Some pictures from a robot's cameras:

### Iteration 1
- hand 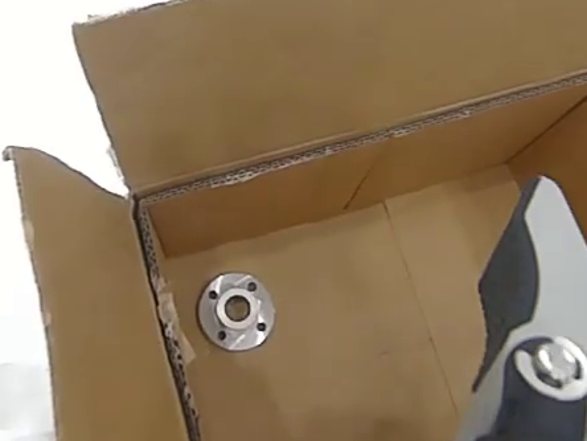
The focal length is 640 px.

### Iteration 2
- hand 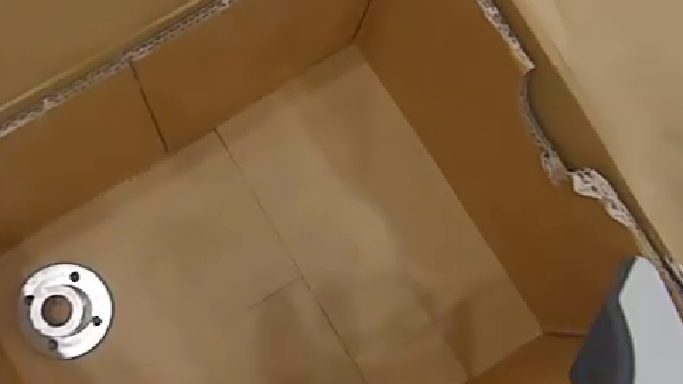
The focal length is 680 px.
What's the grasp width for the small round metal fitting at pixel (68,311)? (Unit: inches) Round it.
2 in
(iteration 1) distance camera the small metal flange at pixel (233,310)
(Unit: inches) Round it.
19 in
